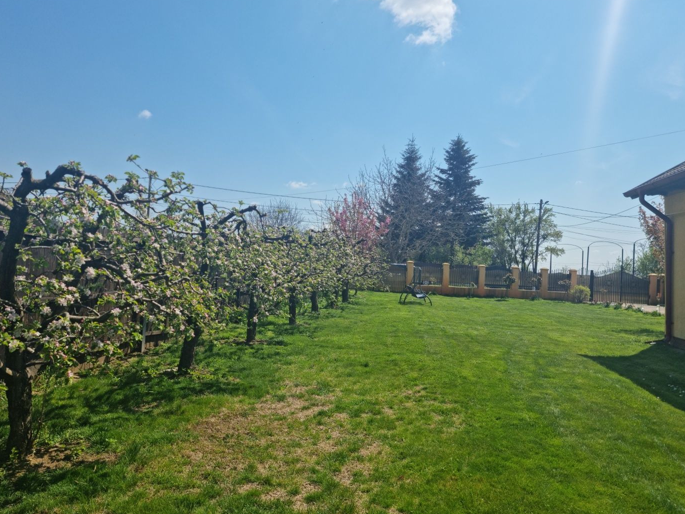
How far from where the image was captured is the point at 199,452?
3.37 m

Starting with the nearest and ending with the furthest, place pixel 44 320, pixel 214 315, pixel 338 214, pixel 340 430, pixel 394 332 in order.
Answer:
pixel 44 320 < pixel 340 430 < pixel 214 315 < pixel 394 332 < pixel 338 214

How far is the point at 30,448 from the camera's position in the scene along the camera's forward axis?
320cm

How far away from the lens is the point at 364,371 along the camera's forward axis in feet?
19.2

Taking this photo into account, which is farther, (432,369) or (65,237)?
(432,369)

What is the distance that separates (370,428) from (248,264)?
10.5ft

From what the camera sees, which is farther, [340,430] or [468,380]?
[468,380]

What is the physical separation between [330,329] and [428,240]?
21246mm

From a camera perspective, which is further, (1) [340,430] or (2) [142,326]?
(2) [142,326]

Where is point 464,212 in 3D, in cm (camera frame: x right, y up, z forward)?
(1019, 365, 3246)

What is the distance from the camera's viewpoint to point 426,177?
30.0 metres

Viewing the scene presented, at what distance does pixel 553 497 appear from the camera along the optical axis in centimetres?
272

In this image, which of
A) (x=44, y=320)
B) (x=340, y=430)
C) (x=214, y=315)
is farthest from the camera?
(x=214, y=315)

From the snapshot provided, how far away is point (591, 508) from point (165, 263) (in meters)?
4.39

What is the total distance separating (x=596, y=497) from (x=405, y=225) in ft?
79.3

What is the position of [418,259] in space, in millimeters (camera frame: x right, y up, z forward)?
(6111, -243, 31338)

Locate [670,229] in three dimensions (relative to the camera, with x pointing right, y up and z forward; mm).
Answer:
(6832, 562, 8038)

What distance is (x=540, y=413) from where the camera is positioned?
13.9 feet

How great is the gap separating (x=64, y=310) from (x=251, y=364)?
3156 millimetres

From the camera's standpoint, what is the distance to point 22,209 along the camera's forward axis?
2.94 metres

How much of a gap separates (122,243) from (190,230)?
69 cm

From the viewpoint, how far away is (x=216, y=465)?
319cm

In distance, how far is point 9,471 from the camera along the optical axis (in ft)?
9.62
